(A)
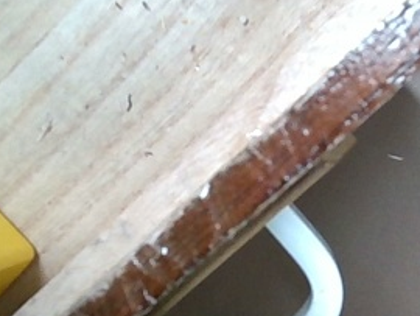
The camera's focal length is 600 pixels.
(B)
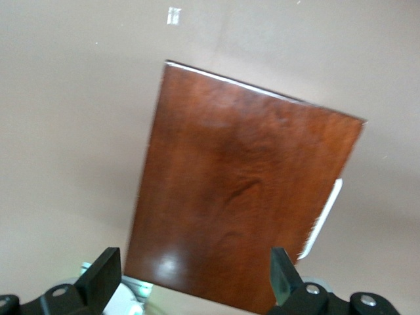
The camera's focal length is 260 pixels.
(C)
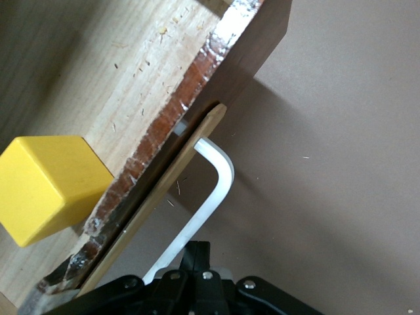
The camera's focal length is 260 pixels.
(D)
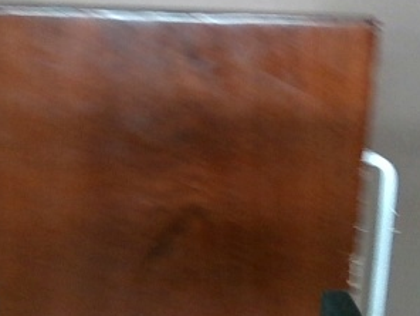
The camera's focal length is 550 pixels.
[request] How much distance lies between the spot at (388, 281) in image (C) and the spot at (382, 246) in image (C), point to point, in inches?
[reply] 1.5
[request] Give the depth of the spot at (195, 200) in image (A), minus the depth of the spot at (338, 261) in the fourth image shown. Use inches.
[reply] -9.4
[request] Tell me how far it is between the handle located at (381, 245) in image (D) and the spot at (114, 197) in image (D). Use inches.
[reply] 8.7
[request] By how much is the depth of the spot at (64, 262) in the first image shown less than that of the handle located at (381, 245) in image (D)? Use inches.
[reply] 10.2
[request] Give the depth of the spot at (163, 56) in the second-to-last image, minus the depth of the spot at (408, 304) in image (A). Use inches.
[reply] -3.2
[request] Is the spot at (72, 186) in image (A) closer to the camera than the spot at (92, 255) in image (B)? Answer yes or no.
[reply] Yes.
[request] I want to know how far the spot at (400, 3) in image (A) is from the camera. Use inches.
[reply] 3.7
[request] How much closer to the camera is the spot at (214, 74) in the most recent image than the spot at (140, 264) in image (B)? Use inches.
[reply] 3.7
